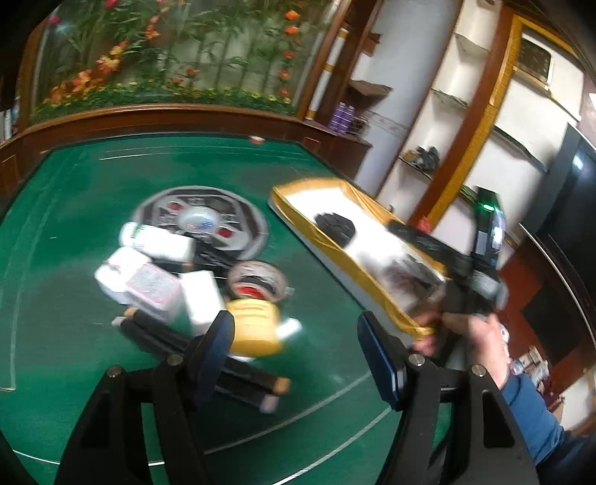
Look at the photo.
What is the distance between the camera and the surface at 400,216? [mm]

1514 millimeters.

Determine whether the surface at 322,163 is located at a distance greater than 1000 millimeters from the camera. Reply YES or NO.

NO.

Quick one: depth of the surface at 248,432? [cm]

13.6 centimeters.

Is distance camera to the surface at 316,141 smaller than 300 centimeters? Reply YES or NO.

YES.

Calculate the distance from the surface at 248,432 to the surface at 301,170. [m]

0.561 meters.

